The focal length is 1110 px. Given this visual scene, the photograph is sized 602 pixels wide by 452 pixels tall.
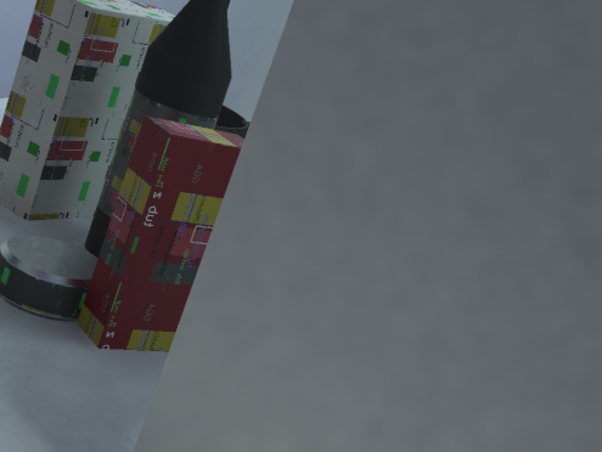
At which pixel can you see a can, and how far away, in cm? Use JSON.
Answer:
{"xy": [44, 276], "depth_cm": 80.4}

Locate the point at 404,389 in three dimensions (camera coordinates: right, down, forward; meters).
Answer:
(0.044, 0.070, 0.471)

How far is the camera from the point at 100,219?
0.971 m

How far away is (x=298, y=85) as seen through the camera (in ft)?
1.716

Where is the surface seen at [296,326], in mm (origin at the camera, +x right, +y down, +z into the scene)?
(-2, 47, 516)

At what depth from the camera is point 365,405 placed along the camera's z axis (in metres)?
0.485

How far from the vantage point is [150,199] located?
0.770m

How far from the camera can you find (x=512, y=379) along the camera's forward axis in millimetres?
436

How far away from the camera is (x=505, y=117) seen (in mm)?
445

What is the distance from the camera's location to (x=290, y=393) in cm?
51.6

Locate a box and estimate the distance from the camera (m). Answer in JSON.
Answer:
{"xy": [69, 102], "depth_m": 0.977}

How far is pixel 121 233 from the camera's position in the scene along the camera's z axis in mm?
792
